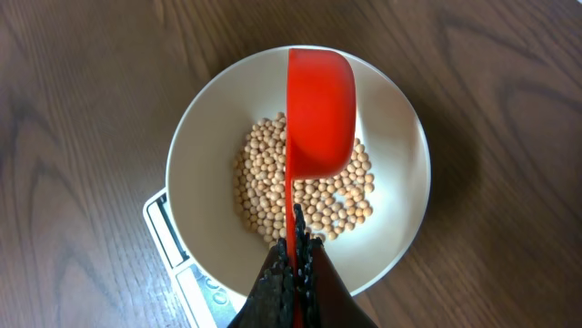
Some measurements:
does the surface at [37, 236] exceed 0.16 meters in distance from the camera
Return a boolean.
true
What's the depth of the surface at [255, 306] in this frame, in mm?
65
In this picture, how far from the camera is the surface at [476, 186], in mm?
253
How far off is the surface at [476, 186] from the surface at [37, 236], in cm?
45
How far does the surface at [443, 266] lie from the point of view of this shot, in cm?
24
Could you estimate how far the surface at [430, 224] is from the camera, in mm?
253
